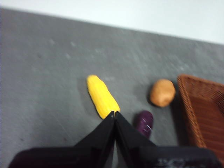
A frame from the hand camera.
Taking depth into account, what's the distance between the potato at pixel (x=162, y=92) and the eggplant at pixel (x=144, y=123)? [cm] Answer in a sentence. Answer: The eggplant at pixel (x=144, y=123) lies at a distance from the potato at pixel (x=162, y=92) of about 11 cm.
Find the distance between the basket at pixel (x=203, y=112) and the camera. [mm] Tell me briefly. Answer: The depth of the basket at pixel (x=203, y=112) is 457 mm.
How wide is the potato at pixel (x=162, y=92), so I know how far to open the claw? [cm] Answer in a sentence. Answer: The real-world width of the potato at pixel (x=162, y=92) is close to 6 cm.
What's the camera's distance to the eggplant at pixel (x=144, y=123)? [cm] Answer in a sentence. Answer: Looking through the camera, the eggplant at pixel (x=144, y=123) is about 33 cm away.
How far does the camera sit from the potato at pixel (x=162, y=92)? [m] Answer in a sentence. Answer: The potato at pixel (x=162, y=92) has a depth from the camera of 0.40 m.
